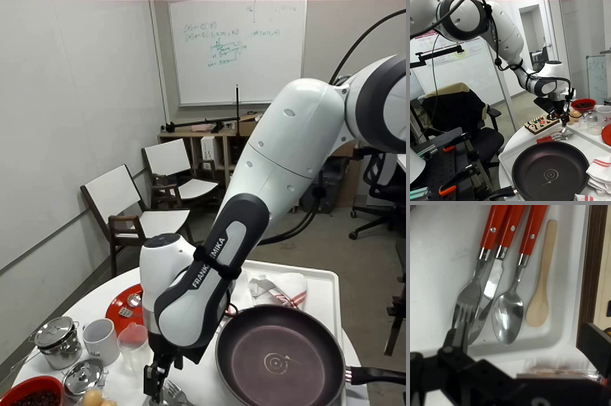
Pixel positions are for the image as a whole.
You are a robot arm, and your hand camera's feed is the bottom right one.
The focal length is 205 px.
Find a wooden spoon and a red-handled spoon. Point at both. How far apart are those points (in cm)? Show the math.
Wooden spoon: pixel (540, 297), depth: about 24.5 cm
Red-handled spoon: pixel (508, 316), depth: about 24.3 cm
Difference in the image plane: about 4.5 cm
Depth difference = 24.5 - 24.3 = 0.2 cm
Distance = sqrt(difference in the image plane^2 + depth difference^2) = sqrt(4.5^2 + 0.2^2) = 4.5 cm
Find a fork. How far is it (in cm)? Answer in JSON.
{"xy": [470, 293], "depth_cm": 23.2}
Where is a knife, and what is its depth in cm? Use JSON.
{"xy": [491, 281], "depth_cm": 23.2}
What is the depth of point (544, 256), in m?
0.229
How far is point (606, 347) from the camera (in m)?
0.128
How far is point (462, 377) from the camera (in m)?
0.097
